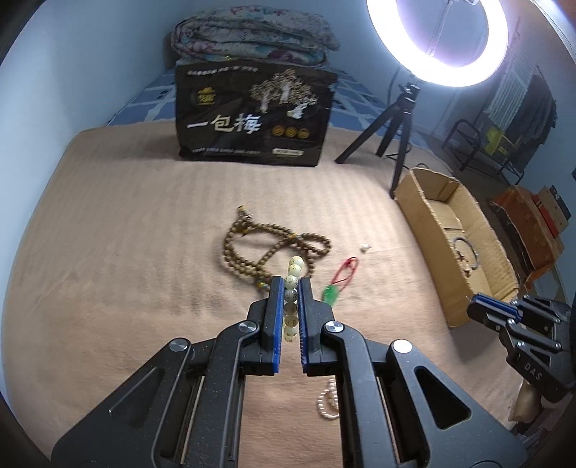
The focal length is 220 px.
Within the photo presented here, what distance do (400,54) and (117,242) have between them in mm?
450

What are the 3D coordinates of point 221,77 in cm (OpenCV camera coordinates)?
(-9.4, -20.9, 24.9)

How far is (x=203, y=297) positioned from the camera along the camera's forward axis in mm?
204

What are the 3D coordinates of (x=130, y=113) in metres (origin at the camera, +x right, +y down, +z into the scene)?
(-0.431, -0.308, 0.431)

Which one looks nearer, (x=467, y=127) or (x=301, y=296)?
(x=301, y=296)

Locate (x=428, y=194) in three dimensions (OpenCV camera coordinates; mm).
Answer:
(281, -65, 379)

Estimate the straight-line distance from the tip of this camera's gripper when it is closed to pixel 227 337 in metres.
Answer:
0.06

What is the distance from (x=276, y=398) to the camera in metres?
0.16

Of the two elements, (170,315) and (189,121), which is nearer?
(170,315)

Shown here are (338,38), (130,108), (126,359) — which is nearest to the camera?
(126,359)

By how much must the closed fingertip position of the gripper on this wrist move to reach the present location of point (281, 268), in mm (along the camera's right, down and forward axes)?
(-7, 11, 113)

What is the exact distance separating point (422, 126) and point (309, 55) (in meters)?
1.51

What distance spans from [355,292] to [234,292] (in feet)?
0.44

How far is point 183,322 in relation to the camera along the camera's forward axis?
18.3 cm

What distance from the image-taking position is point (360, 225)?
30.8 cm

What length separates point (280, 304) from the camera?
96mm

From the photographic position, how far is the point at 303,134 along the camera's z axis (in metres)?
0.33

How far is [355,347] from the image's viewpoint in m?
0.07

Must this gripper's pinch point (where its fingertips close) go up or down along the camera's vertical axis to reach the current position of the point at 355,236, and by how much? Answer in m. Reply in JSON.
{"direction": "up", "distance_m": 0.022}

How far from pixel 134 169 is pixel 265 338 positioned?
0.35m

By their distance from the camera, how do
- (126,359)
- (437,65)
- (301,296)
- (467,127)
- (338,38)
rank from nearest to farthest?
1. (301,296)
2. (126,359)
3. (437,65)
4. (338,38)
5. (467,127)

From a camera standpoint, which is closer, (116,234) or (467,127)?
(116,234)

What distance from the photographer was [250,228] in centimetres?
26.8

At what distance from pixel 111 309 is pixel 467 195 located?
60.0 cm

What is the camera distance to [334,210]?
316 mm

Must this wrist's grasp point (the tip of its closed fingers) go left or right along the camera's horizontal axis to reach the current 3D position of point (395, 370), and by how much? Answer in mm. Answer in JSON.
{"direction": "right", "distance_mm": 35}

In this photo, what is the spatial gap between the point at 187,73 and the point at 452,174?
2.384 feet
